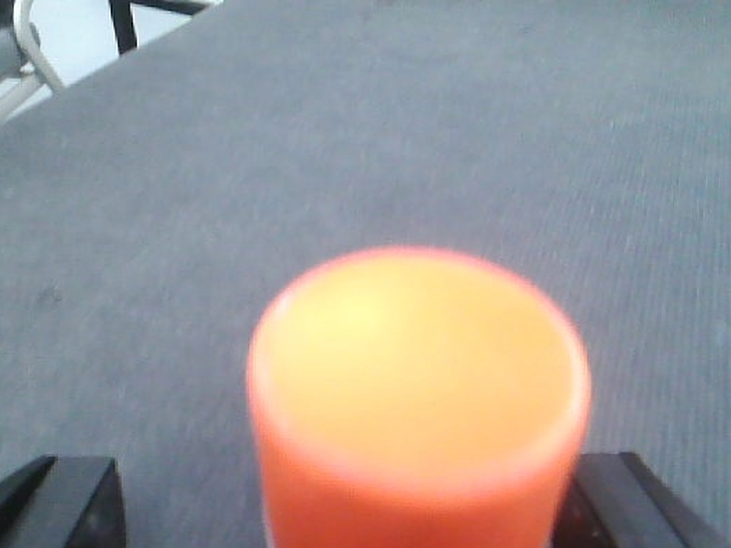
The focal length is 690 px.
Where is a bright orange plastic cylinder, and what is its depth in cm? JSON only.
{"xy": [417, 458], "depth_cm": 6.8}
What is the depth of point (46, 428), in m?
0.188
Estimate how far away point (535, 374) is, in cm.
7.7
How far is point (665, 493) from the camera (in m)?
0.091
